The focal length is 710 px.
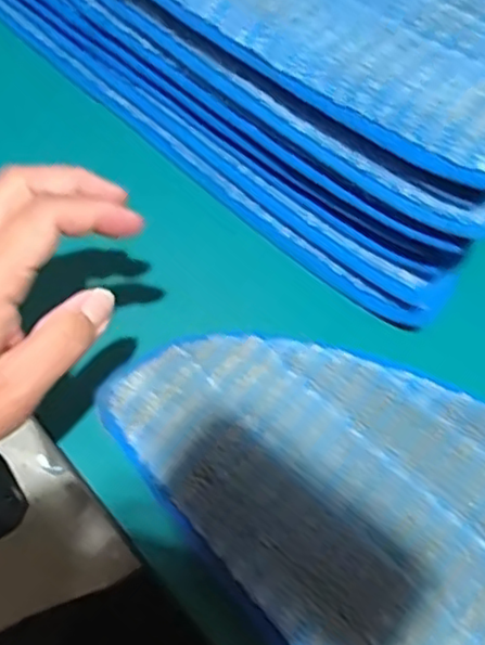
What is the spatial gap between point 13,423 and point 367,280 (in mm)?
212

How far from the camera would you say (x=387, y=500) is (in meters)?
0.299

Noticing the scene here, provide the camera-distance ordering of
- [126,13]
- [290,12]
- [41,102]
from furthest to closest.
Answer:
[41,102]
[126,13]
[290,12]

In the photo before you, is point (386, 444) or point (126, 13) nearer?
point (386, 444)

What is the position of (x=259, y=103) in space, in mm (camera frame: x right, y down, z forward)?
(9, -117, 376)

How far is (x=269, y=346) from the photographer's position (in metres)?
0.333

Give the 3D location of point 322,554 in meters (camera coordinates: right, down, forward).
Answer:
(0.032, 0.093, 0.288)

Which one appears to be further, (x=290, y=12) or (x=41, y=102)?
(x=41, y=102)

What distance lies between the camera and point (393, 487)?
11.90 inches

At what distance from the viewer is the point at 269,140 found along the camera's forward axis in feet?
1.282

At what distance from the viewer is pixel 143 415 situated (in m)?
0.320

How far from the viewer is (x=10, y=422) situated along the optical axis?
0.259m

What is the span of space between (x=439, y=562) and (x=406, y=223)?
0.511 feet

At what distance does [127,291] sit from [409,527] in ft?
0.627

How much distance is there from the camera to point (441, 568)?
0.286 metres

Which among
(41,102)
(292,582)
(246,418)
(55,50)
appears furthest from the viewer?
(41,102)

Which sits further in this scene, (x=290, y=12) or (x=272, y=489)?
(x=290, y=12)

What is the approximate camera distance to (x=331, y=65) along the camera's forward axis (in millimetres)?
334

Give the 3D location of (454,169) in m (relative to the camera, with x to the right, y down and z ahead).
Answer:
(0.089, -0.065, 0.306)

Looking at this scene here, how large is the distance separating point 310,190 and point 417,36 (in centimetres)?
9.1

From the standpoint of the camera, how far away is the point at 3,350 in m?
0.256

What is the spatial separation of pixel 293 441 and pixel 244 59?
0.192m

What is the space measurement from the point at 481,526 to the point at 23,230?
215 mm
